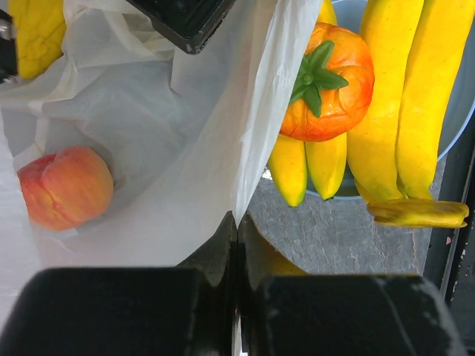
Tell me the distance from the viewpoint to the plastic bag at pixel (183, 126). -> In camera coordinates, the plastic bag has a depth of 10.2 inches.
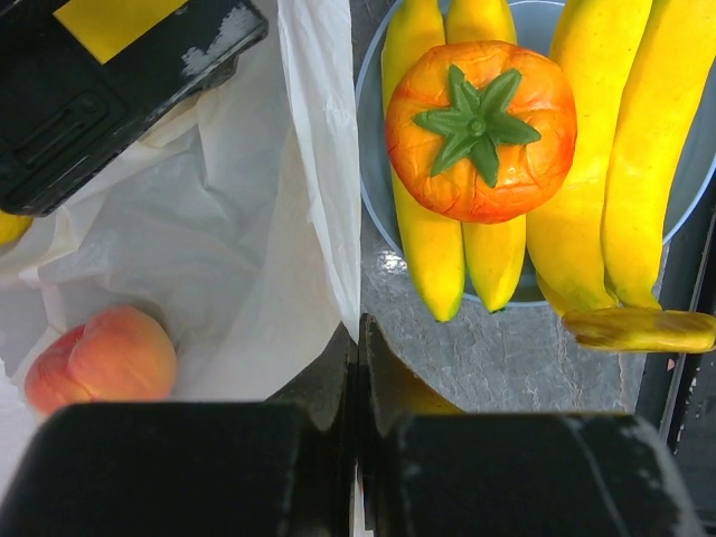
Tell me the distance from the viewpoint to the yellow fruit at pixel (677, 49). -> In camera coordinates, the yellow fruit at pixel (677, 49) has a depth of 7.1 inches.
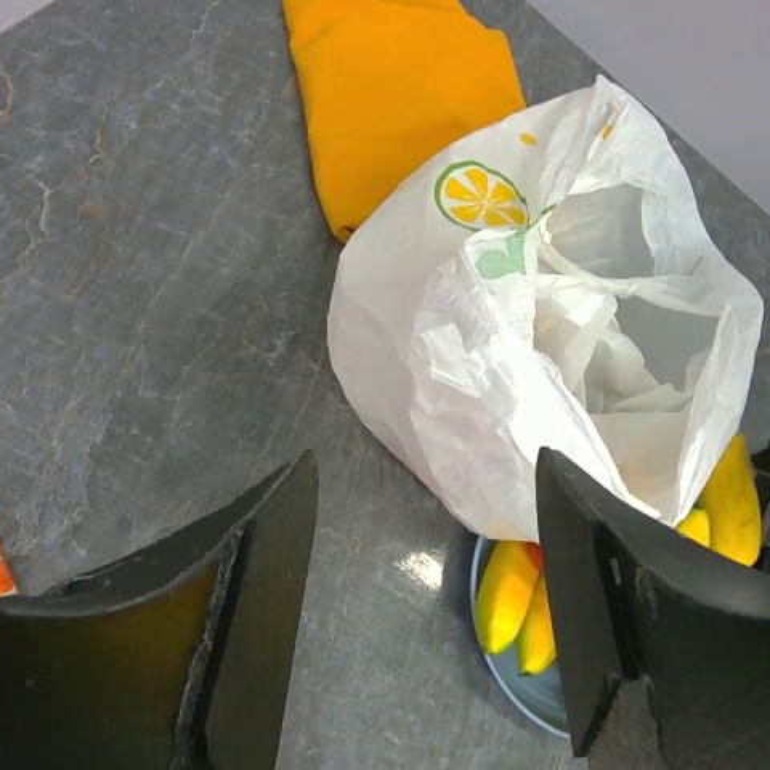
Tell me the distance from the viewpoint to the yellow fruit at pixel (510, 576). -> In camera coordinates, the yellow fruit at pixel (510, 576) has a depth of 16.4 inches.
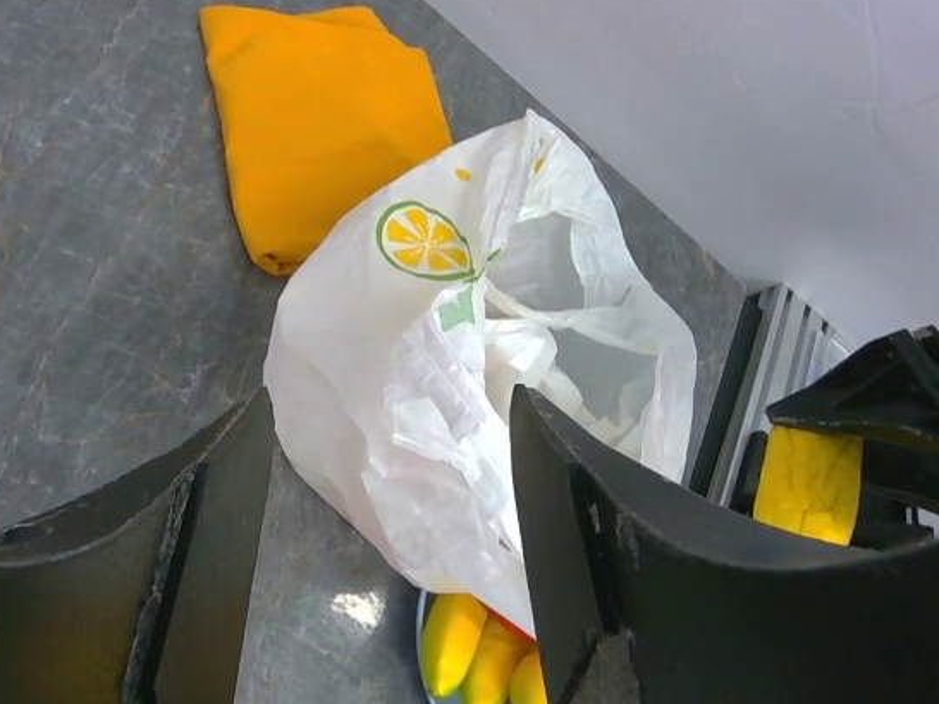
Tell me the distance from the viewpoint to the yellow fruit at pixel (454, 620). -> In camera coordinates, the yellow fruit at pixel (454, 620) has a depth of 16.8 inches.
